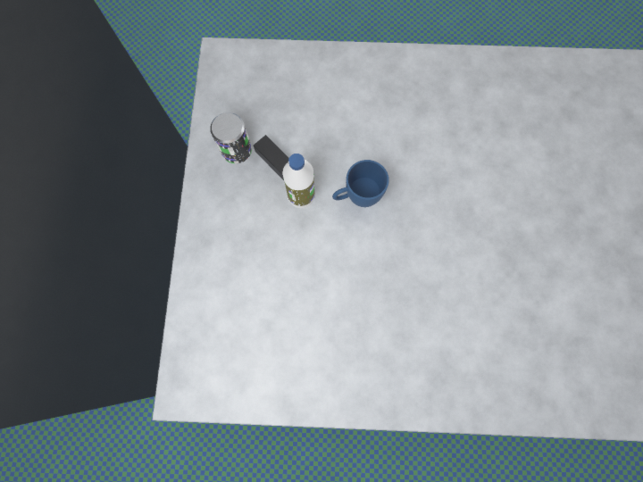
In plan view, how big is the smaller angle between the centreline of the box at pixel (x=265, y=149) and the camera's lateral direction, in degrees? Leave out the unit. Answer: 47
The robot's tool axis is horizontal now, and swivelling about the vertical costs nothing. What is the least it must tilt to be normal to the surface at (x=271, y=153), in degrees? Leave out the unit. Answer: 90
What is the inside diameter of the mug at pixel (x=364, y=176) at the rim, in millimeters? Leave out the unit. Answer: 84
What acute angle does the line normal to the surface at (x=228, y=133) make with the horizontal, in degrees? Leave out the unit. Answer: 90
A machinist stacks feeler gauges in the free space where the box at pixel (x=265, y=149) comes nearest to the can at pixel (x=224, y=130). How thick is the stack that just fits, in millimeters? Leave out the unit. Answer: 7
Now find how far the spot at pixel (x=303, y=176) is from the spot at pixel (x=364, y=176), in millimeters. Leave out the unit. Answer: 205
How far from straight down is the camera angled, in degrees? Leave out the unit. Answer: 15
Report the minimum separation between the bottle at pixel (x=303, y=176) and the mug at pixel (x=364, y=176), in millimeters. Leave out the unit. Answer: 42
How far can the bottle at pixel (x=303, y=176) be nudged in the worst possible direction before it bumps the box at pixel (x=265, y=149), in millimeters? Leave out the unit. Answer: 21
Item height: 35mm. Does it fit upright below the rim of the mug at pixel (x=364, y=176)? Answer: Yep.
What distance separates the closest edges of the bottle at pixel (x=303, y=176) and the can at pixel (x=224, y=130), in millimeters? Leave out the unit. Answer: 126
